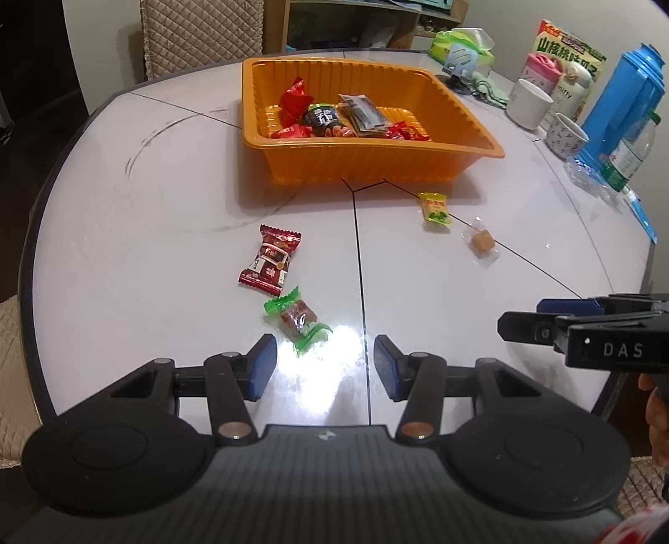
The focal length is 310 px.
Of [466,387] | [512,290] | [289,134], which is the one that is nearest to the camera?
[466,387]

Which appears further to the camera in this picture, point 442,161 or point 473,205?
point 473,205

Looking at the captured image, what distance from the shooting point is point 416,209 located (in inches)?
12.42

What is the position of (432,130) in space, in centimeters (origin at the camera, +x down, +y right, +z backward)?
(-18.7, 14.7, -39.1)

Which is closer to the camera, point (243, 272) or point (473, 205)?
point (243, 272)

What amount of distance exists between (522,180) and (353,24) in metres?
1.355

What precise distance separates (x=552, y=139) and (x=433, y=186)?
382 mm

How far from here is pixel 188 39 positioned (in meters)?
0.782

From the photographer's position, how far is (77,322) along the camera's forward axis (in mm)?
198

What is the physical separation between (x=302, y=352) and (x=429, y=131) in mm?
349

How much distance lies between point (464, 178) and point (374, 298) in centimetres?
22.4

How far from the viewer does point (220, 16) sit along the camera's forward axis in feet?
2.528

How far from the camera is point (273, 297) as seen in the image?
0.789 ft

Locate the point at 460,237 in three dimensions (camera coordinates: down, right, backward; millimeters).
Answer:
(-28, 140, -304)

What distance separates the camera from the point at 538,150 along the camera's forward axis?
46.5cm

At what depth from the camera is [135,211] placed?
26.7 centimetres

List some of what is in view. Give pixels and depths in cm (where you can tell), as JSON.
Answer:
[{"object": "dark red packet", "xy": [271, 263], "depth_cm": 24.0}, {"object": "orange tray", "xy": [359, 161], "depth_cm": 29.3}, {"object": "green-wrapped candy", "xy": [298, 317], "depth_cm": 21.7}, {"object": "yellow packet", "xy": [436, 209], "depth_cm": 30.1}, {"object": "clear-wrapped brown cube", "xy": [480, 242]}, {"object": "white table", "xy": [125, 260], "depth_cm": 23.7}]

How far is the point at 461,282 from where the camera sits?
0.274m
